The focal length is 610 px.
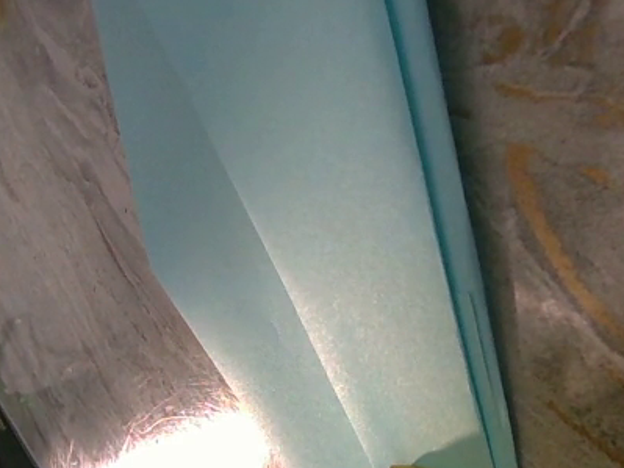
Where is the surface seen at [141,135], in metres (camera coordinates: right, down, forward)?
(-0.035, -0.021, 0.135)

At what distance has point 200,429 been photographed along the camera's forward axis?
0.151 meters

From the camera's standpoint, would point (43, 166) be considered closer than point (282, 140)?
No

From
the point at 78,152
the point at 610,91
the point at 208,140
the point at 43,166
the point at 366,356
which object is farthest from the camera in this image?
the point at 43,166

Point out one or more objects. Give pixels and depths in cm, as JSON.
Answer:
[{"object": "paper", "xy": [305, 205], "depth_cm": 9.2}]

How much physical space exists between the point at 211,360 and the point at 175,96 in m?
0.056

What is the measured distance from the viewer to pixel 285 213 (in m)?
0.098

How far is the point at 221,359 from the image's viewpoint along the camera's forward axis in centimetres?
13.0

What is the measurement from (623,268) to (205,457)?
123 millimetres

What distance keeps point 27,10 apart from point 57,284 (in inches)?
3.53

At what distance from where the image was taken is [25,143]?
0.210 m

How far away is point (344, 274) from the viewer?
0.292 ft

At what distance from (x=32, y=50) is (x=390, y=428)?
15.1 cm

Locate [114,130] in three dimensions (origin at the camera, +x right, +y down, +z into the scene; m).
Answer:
(-0.045, -0.024, 0.150)

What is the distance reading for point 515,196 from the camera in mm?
65

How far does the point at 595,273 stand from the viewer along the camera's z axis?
0.059 m

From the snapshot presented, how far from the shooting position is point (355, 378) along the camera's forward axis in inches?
3.66

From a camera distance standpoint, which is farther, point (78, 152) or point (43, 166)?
point (43, 166)
